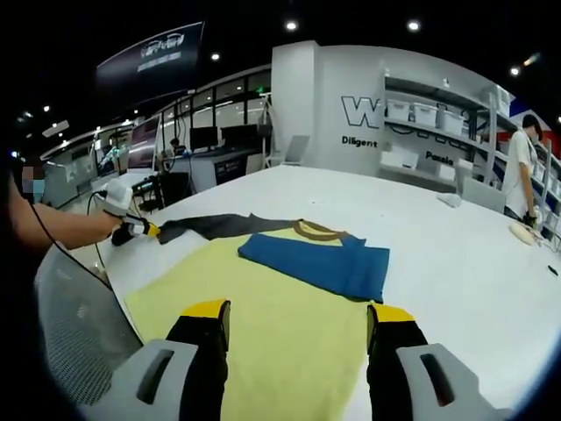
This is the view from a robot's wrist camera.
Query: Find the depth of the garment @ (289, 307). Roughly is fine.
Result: It's roughly 25 centimeters from the lens.
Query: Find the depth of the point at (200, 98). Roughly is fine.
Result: It's roughly 373 centimeters from the lens.
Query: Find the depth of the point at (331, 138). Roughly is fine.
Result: It's roughly 255 centimeters from the lens.
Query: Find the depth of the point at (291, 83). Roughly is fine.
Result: It's roughly 218 centimeters from the lens.
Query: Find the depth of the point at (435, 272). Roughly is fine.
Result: It's roughly 29 centimeters from the lens.
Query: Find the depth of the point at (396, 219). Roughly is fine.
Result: It's roughly 51 centimeters from the lens.
